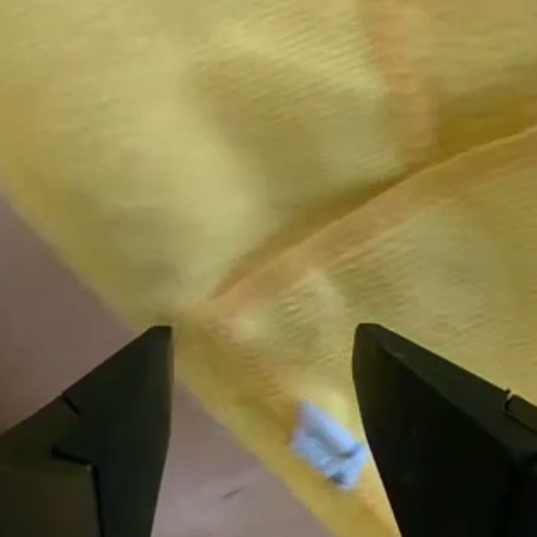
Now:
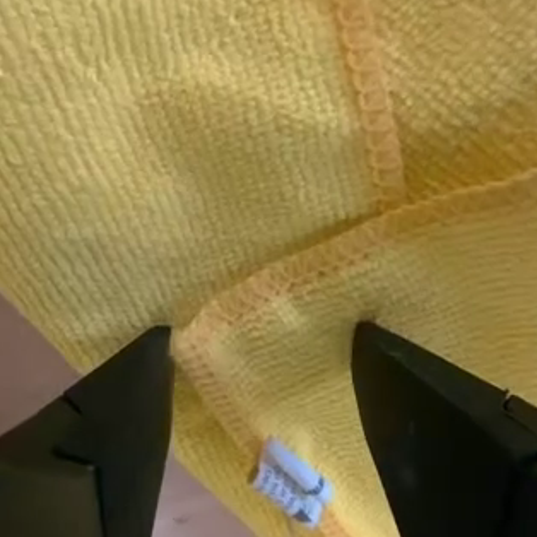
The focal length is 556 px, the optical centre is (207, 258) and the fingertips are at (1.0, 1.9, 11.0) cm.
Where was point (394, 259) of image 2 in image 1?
[423, 220]
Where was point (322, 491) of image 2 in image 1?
[357, 454]
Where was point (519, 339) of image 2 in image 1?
out of view
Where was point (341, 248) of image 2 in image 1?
[371, 216]
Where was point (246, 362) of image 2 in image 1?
[284, 334]
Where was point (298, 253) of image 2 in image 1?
[330, 225]
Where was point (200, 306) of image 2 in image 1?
[236, 283]
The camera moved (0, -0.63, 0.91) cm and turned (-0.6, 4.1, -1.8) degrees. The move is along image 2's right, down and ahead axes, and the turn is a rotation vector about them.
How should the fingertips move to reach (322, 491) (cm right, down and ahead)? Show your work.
Same point in image 1: (357, 454)
Lens distortion: small
Corrected for the turn = (357, 454) rotated by (0.6, -4.1, 1.8) degrees = (309, 448)
Disparity in y = 448 − 491 = -43 px
Pixels from centre = 448 − 258 = 190 px
Depth = (focal length × move down − pixels from centre × move ahead) / disparity = (556 × (-0.63) − 190 × 0.91) / (-43) = (-350.28 − 172.9) / (-43) = -523.18 / (-43) = 12.2 cm
Right of the camera = (x − centre x) × depth / focal length = (322 − 207) × 12.2 / 556 = 2.5 cm
Down from the camera = (y − centre y) × depth / focal length = (491 − 258) × 12.2 / 556 = 5.1 cm
From the fingertips = (right, down, depth) − fingertips = (2.5, 5.1, 12.2) − (1.0, 1.9, 11.0) = (1.5, 3.2, 1.2) cm
Between the fingers? no
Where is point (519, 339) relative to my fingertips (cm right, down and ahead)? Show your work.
Same point in image 1: out of view, so can't triangulate
Estimated depth ≈ 10.7 cm
Right of the camera = (x − centre x) × depth / focal length = (519 − 207) × 10.7 / 556 = 6.0 cm
Down from the camera = (y − centre y) × depth / focal length = (339 − 258) × 10.7 / 556 = 1.6 cm
From the fingertips = (right, down, depth) − fingertips = (6.0, 1.6, 10.7) − (1.0, 1.9, 11.0) = (5.0, -0.3, -0.3) cm
Between the fingers? no
